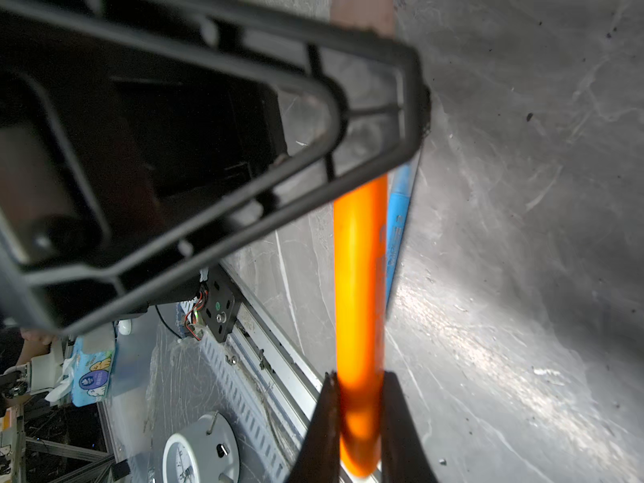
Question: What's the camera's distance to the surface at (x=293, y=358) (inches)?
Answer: 11.1 in or so.

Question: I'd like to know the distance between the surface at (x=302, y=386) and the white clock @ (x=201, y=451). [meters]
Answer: About 0.142 m, straight-line.

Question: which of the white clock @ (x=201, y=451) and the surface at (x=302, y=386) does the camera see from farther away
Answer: The white clock @ (x=201, y=451) sits farther back.

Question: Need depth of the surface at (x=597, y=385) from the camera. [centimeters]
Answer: Its depth is about 12.2 cm.

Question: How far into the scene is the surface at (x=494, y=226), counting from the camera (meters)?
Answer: I'd estimate 0.156 m.

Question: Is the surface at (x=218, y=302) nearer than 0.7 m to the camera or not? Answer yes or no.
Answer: Yes.

